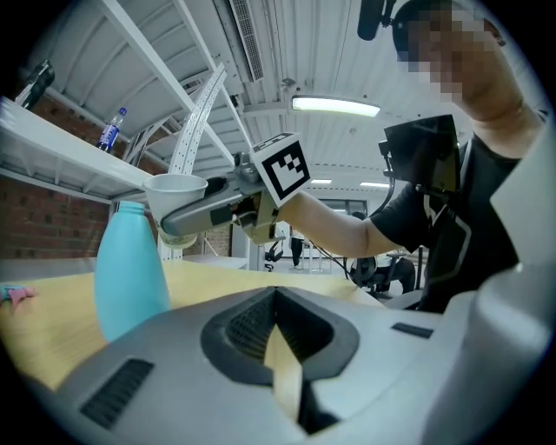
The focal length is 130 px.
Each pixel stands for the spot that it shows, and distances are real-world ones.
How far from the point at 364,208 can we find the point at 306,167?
218.81 inches

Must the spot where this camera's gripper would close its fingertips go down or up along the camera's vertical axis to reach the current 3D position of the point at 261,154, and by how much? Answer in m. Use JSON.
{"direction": "up", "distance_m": 0.124}

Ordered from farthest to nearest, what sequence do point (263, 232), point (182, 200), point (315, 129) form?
point (315, 129)
point (263, 232)
point (182, 200)

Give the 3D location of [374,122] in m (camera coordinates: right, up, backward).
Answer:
(1.754, 1.811, -1.695)

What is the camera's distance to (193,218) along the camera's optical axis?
0.127 metres

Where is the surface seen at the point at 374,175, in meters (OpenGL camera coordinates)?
(2.935, 1.425, -3.308)

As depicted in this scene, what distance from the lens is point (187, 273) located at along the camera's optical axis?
310mm

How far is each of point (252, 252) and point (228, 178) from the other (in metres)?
2.110

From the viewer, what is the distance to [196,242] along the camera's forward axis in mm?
1413

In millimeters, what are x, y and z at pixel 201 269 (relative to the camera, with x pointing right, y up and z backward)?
(-243, -152, -369)

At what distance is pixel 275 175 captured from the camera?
0.467ft

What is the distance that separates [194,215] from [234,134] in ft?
4.462

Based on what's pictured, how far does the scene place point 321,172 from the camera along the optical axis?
11.434ft

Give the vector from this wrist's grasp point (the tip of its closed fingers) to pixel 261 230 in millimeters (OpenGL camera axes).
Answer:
(-31, 41, -83)

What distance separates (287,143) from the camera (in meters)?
0.137

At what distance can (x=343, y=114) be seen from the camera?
1.700 m

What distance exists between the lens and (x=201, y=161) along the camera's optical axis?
0.916 meters

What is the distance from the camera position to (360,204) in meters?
4.595

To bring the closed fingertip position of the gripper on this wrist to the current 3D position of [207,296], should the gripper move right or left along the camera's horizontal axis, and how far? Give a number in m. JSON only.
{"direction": "left", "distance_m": 0.138}

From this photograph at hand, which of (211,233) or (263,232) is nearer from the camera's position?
(263,232)

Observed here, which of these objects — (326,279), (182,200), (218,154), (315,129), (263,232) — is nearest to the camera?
(182,200)

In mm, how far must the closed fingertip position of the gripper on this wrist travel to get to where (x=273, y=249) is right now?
2983

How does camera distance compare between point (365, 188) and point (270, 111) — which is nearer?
point (270, 111)

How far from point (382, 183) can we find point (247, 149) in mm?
4506

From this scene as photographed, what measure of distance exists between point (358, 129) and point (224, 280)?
10.015ft

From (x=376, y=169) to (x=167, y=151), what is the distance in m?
4.654
